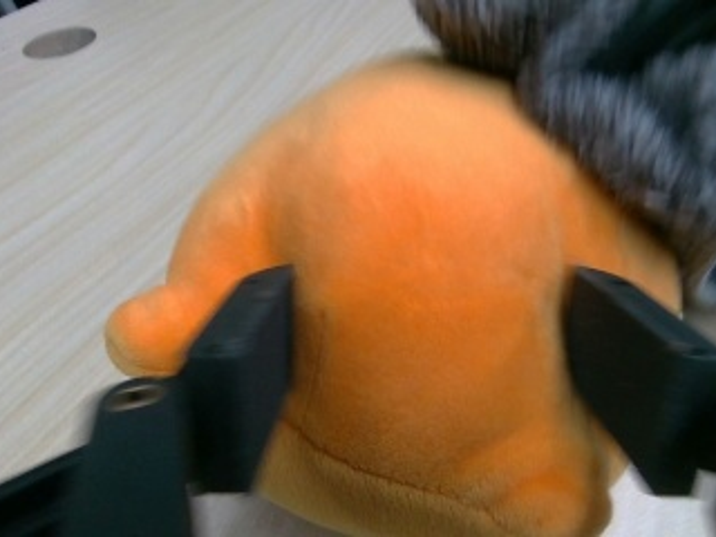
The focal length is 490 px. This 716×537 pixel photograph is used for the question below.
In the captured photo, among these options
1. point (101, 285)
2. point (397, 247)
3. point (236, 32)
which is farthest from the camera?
point (236, 32)

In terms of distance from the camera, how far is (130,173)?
0.835ft

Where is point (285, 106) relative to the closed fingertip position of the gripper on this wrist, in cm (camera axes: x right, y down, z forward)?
(-5.8, -10.1, 17.1)

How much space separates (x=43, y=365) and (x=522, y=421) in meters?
0.175

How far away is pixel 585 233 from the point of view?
95mm

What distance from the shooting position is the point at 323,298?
0.088 m

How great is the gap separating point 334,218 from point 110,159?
221 millimetres

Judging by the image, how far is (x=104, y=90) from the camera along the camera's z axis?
0.313 meters

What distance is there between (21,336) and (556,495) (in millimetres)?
198

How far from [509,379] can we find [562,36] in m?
0.084

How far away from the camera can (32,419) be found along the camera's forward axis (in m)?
0.170

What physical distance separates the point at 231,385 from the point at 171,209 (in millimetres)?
188

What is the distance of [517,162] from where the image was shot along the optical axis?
10.6cm

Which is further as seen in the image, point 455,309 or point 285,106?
point 285,106

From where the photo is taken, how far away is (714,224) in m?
0.109

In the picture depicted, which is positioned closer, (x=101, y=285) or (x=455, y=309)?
(x=455, y=309)

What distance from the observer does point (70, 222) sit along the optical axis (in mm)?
234

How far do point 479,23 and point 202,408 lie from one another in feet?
0.359

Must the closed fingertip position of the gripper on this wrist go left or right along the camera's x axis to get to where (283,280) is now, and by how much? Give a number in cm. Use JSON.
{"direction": "left", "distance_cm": 3.0}

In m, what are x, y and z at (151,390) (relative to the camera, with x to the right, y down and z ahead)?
(-0.027, 0.016, 0.065)

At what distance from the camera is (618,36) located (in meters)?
0.111

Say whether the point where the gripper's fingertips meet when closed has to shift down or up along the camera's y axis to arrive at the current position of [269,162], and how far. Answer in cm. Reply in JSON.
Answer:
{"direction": "up", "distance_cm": 2.9}

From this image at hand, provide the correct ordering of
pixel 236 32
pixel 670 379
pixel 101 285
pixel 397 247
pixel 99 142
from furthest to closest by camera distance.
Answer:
pixel 236 32 > pixel 99 142 > pixel 101 285 > pixel 397 247 > pixel 670 379

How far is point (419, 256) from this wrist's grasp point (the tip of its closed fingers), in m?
0.029

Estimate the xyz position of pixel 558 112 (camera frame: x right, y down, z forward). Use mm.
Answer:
(48, -37, 114)

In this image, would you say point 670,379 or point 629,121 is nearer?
point 670,379

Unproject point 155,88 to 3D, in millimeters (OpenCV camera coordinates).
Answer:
(-126, -112, 309)
